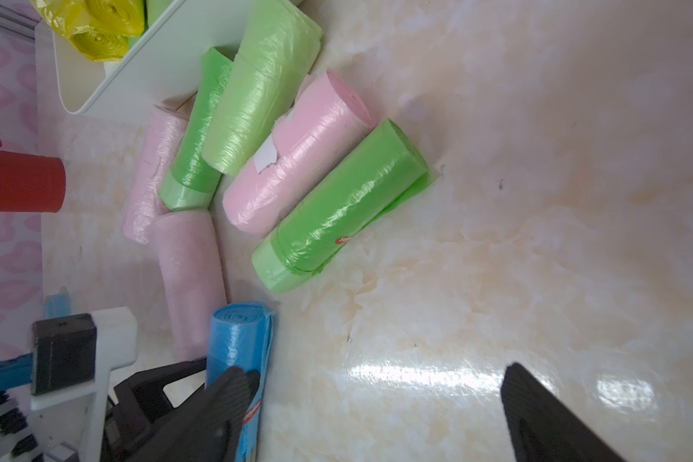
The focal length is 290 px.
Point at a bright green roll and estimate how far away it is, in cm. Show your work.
Location: (192, 178)
Edges: (181, 210), (230, 59)
Apparent size = sqrt((230 - 181)^2 + (210 - 59)^2) = 159 px
Physical size: about 14.1 cm
Depth = focal length * physical size / apparent size = 290 * 14.1 / 159 = 25.7 cm
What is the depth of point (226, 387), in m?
0.08
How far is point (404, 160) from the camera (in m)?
0.18
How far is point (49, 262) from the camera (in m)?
0.53
